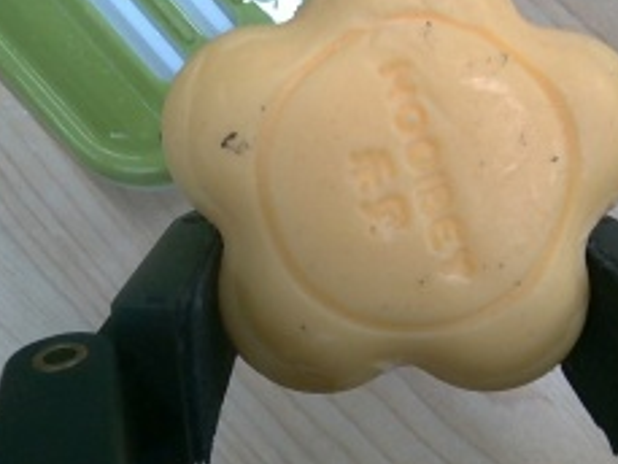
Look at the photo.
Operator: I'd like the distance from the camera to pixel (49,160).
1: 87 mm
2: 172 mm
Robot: 2
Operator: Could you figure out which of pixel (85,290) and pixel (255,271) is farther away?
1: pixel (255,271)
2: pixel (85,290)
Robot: 2
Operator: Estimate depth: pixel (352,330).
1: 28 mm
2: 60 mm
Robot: 2
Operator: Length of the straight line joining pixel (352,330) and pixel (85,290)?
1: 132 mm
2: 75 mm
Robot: 1
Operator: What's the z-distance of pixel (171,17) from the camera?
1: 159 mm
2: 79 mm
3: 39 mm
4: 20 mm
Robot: 1
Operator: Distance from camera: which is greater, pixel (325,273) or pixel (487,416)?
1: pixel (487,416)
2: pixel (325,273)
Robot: 1
